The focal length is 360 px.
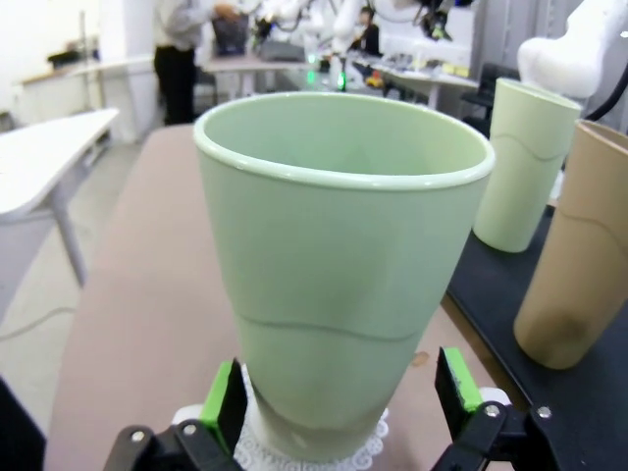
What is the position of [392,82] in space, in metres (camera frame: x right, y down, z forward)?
(0.488, -0.972, 2.020)

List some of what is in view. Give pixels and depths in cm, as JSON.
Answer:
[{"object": "doily coaster", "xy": [260, 453], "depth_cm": 16.3}]

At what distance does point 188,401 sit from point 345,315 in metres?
0.149

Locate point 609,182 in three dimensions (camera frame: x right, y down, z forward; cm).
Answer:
(15.1, -3.0, 13.5)

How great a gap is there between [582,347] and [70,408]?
33.4 cm

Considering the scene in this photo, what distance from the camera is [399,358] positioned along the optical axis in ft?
0.352

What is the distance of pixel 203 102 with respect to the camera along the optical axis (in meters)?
2.823

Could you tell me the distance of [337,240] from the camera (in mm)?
72

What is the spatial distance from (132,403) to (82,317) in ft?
0.307

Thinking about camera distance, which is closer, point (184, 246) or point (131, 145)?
point (184, 246)

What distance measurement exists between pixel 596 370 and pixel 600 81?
60.1 cm

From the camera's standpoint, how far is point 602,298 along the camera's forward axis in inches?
6.31

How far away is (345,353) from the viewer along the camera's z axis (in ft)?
0.314

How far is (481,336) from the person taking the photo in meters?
0.225

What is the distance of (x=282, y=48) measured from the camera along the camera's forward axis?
1.728m

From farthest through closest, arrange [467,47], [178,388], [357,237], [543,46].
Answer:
1. [467,47]
2. [543,46]
3. [178,388]
4. [357,237]

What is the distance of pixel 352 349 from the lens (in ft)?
0.311

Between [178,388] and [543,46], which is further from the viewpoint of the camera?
[543,46]
